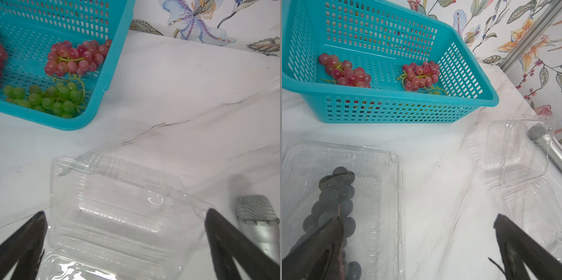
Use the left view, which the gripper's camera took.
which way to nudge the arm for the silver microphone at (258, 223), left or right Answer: right
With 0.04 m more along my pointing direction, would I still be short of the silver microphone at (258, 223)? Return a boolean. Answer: True
